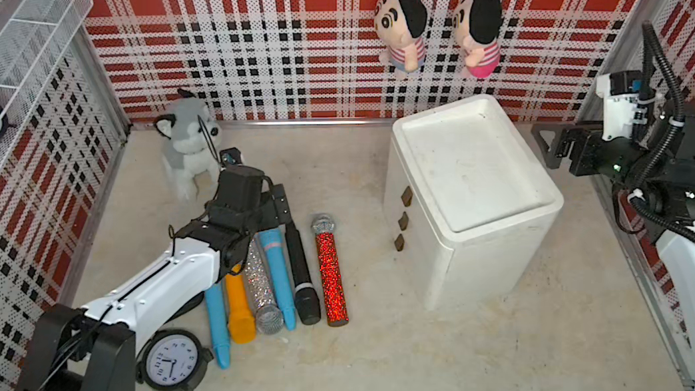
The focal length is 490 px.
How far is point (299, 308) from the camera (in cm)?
90.2
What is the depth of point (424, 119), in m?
0.892
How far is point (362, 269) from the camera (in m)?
0.972
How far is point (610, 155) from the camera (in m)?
0.652
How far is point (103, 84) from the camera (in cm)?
114.3
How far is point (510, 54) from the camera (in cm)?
114.3
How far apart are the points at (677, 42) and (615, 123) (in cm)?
44.9
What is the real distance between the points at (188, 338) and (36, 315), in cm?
31.1
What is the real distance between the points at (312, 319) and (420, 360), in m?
0.206
